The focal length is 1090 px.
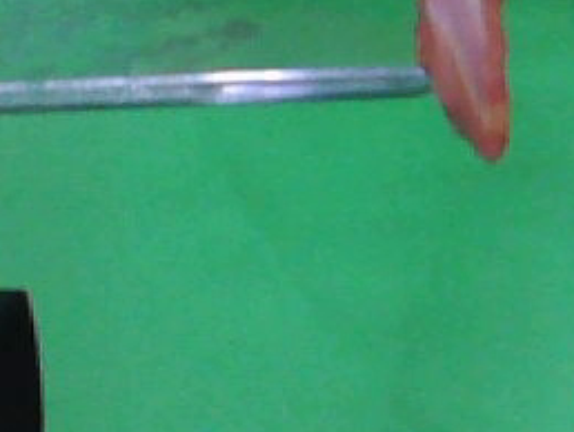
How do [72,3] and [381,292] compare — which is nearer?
[72,3]

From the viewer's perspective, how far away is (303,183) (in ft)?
0.776

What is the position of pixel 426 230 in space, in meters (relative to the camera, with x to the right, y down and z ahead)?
(0.030, 0.003, 0.239)

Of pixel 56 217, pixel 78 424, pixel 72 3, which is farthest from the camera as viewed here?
pixel 78 424

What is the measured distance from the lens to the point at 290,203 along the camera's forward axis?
0.239m

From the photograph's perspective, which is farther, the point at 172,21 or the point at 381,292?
the point at 381,292

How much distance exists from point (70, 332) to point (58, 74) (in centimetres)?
9.4

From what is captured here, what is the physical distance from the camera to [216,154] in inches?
9.25

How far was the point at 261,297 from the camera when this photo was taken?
0.251 meters

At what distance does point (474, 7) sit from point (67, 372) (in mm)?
168

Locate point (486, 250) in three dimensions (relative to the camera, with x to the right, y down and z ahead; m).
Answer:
(0.043, 0.007, 0.240)

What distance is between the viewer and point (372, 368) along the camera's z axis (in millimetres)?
258

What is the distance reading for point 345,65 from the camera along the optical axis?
6.86 inches

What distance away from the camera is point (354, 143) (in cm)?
23.1

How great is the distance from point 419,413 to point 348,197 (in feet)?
0.190

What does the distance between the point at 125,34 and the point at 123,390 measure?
88 mm

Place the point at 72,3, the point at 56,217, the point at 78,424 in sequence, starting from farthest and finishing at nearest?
1. the point at 78,424
2. the point at 56,217
3. the point at 72,3

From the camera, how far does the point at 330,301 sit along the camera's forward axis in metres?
0.250

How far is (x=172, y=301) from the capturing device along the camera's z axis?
0.832 ft

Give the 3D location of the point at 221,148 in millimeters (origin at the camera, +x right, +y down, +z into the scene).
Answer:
(-14, -14, 234)

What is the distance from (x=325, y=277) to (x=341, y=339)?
0.054 feet

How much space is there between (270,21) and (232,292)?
65mm
